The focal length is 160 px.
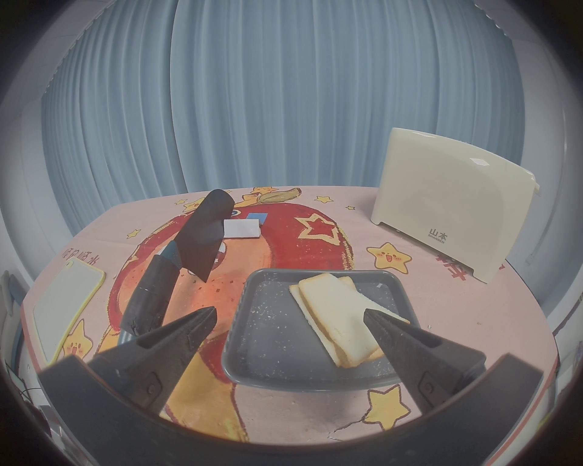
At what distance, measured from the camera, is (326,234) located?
23.7cm

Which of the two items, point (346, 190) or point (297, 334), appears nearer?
point (297, 334)

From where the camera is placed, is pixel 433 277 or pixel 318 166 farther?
pixel 318 166

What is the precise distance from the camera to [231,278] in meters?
0.17

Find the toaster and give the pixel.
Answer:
(448, 200)

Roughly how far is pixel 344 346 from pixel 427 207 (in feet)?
0.68

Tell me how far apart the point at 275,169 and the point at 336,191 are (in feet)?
1.93

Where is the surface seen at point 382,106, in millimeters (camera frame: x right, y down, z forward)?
(501, -696, 641)

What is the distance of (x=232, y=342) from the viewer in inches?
3.93

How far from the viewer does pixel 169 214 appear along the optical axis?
12.56 inches

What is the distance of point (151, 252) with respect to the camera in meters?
0.21

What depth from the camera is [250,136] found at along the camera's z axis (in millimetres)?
769

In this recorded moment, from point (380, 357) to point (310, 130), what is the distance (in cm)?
91.6

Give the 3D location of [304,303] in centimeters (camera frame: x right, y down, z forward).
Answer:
(1.1, 6.1, 13.0)

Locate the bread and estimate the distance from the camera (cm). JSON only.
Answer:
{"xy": [339, 309], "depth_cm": 10.9}

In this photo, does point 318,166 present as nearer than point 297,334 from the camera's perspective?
No

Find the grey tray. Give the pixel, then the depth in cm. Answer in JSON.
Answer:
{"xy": [267, 339], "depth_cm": 10.9}

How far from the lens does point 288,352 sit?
0.10 metres

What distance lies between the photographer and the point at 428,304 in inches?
4.94

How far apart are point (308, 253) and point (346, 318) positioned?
0.11m
